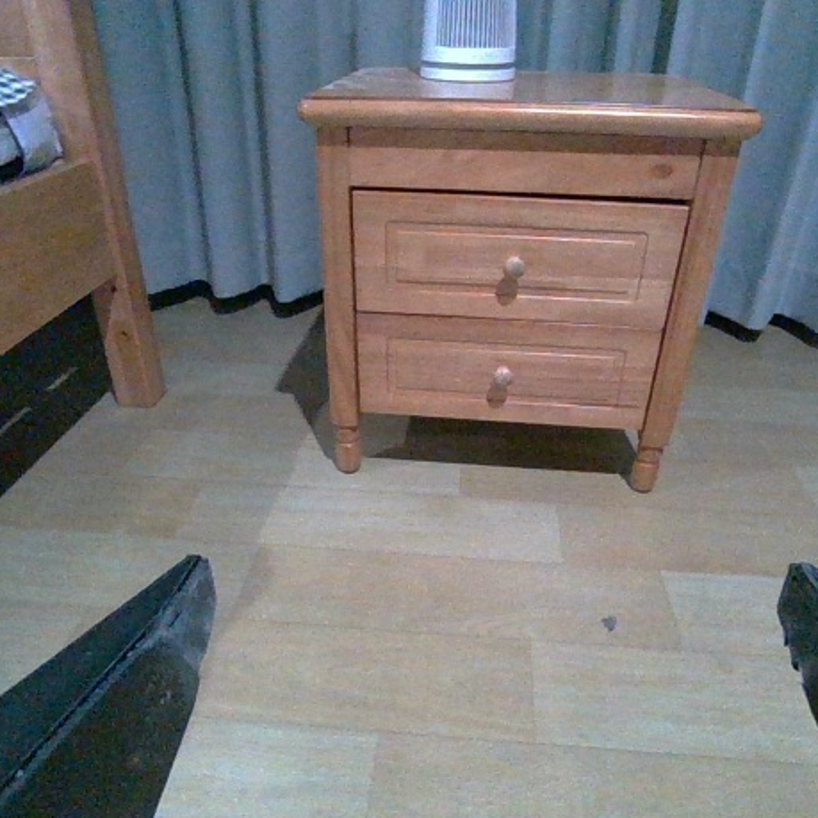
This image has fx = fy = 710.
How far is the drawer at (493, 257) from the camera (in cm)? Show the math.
Real size ≈ 36.0 cm
Endpoints: (356, 251), (676, 267)
Apparent size = √((676 − 356)² + (267 − 251)²) = 320 px
Depth = focal length × real size ÷ apparent size = 710 × 36.0 ÷ 320 = 79.9 cm
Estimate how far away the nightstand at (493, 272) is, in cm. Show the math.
Real size ≈ 43.0 cm
Endpoints: (325, 261), (706, 287)
Apparent size = √((706 − 325)² + (287 − 261)²) = 382 px
Depth = focal length × real size ÷ apparent size = 710 × 43.0 ÷ 382 = 79.9 cm
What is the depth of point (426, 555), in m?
0.854
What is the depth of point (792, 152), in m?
1.136
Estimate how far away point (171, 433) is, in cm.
106.3
